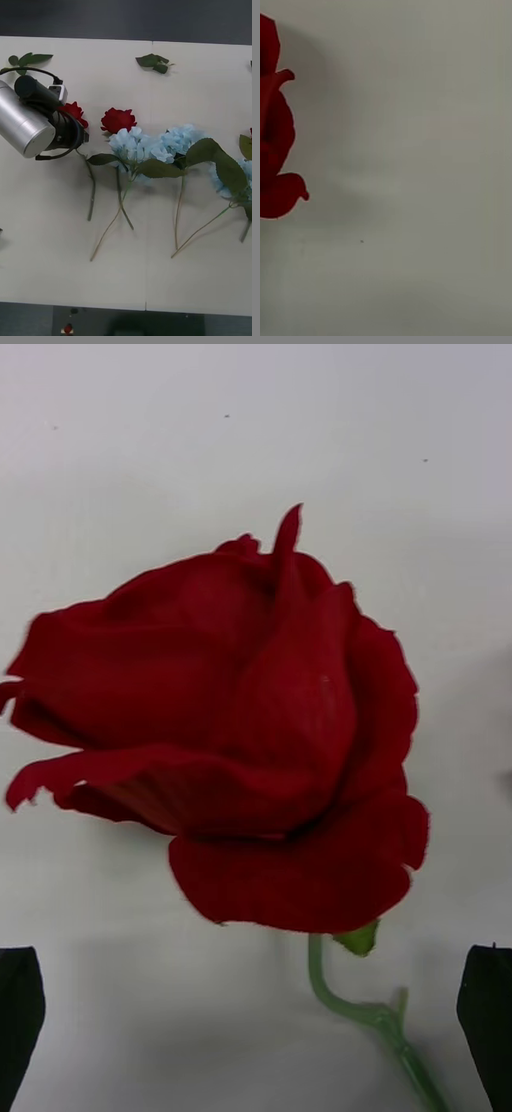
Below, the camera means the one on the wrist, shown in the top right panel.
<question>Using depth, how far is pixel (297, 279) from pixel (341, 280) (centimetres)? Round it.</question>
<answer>2 centimetres</answer>
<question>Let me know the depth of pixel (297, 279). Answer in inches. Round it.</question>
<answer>8 inches</answer>
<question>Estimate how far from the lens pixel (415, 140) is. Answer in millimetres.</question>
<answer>179 millimetres</answer>
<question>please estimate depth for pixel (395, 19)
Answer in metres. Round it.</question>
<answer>0.17 metres</answer>
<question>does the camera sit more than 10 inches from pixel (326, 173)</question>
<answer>no</answer>
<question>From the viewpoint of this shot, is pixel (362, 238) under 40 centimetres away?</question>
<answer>yes</answer>
